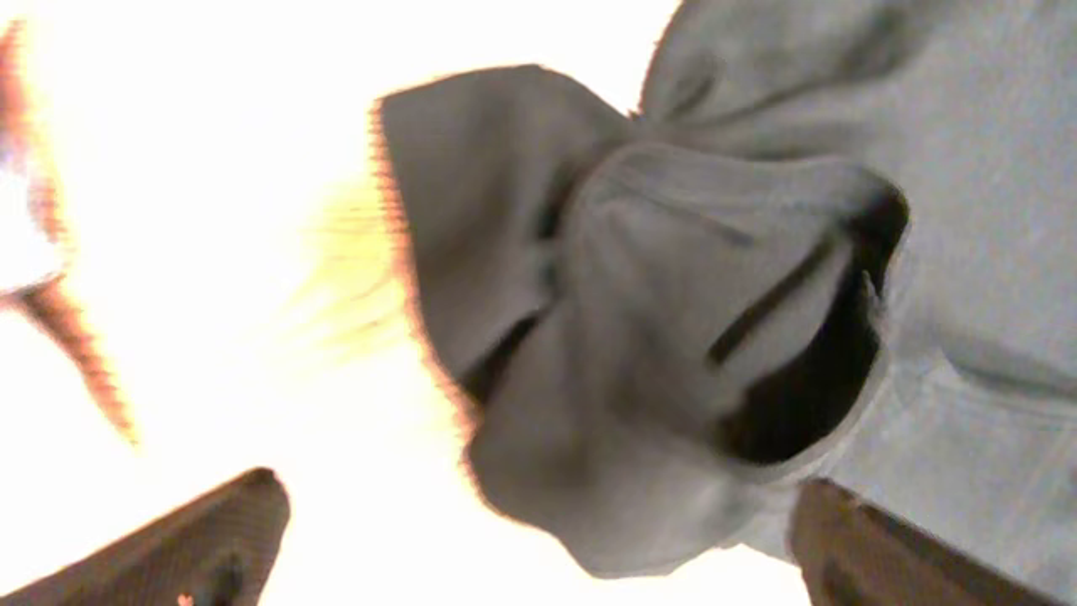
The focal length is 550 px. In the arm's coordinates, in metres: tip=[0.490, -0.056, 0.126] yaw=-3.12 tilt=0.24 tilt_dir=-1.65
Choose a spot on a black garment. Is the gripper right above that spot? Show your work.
Black garment: pixel (657, 251)
Spot straight below the gripper: (530, 338)
Offset right in the picture ≈ 0.049 m
Offset up in the picture ≈ 0.029 m
Picture right, in the arm's axes = (cos(yaw), sin(yaw)) = (cos(-3.12), sin(-3.12)) = (-1.000, -0.022)
Picture up, in the arm's axes = (-sin(yaw), cos(yaw)) = (0.022, -1.000)
Move = offset right × picture right + offset up × picture up = 0.049 × (-1.000, -0.022) + 0.029 × (0.022, -1.000) = (-0.048, -0.030) m
Target = tip + move = (0.490, -0.056) + (-0.048, -0.030) = (0.442, -0.086) m
Length of the move = √((-0.048)² + (-0.030)²) = 0.057 m
Lined up (within 0.02 m)? 0.057 ≥ 0.02, so no
